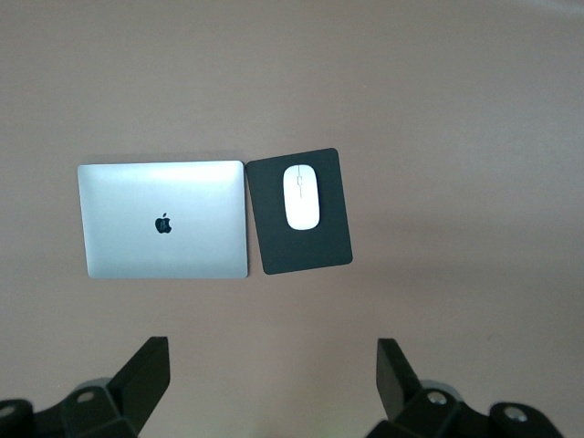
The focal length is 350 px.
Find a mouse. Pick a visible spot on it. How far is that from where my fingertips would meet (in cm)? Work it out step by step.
Where the fingertips would meet: pixel (272, 356), depth ≈ 16.4 cm
Mouse: pixel (301, 187), depth ≈ 60.7 cm
Forward = object depth - fingertip depth = 60.7 - 16.4 = 44.3 cm
Right of the fingertips ≈ 2.2 cm
Down from the fingertips ≈ -12.3 cm
Straight-line distance = √(forward² + right² + down²) = √(44.3² + 2.2² + (-12.3)²) = 46.0 cm
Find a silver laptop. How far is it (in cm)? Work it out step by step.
Position in the image: (161, 219)
Edge pixels: (83, 223), (245, 219)
Size in pixels = √((245 - 83)² + (223 - 219)²) = 162 px
Actual size ≈ 30.2 cm
Distance from the camera = focal length · actual size / size in pixels = 350 · 30.2 / 162 = 65.2 cm
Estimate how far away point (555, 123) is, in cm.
59.6
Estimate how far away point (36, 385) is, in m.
0.698
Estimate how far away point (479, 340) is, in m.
0.649
